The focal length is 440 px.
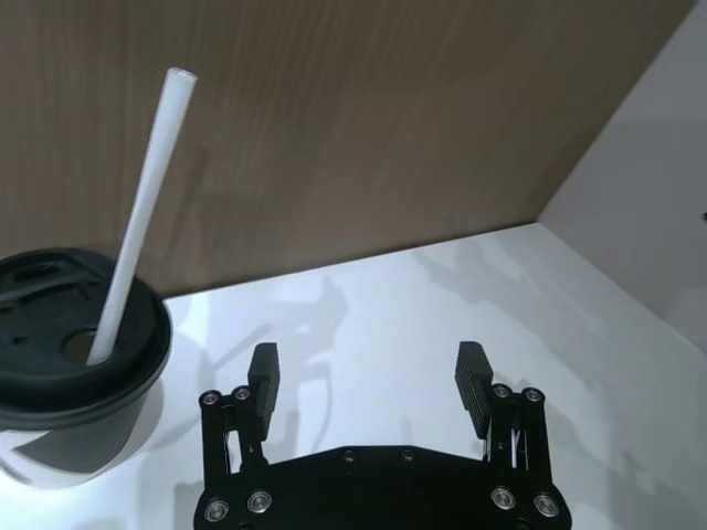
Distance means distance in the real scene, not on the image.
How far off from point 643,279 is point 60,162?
0.727m

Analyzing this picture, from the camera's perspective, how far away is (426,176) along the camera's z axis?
0.444 meters

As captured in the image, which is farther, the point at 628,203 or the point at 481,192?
the point at 628,203

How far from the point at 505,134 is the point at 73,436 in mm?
461

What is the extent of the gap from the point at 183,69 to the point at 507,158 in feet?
1.293

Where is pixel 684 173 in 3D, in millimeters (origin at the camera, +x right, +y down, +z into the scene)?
(445, -125, 577)

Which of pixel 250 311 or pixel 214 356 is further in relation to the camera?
pixel 250 311

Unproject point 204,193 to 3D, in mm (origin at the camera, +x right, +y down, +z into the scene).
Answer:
(-102, -51, 300)

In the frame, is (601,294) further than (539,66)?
Yes

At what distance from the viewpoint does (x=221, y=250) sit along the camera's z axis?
349mm

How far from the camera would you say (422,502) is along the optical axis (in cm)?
11.7

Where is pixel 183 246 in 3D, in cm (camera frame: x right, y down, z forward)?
(-12.5, -1.5, 32.3)

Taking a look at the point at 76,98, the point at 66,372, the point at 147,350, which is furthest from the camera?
the point at 76,98

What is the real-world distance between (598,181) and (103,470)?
715 millimetres

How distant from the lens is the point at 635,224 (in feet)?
2.095

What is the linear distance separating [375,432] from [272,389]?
173 millimetres

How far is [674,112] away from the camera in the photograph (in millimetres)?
566

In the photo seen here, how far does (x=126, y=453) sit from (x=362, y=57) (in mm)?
286

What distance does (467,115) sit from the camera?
0.408 meters

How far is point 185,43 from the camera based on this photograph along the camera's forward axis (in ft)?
0.733

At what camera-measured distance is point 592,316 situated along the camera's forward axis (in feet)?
1.880

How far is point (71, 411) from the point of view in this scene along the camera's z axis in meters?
0.166

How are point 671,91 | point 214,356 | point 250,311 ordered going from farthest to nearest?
point 671,91
point 250,311
point 214,356
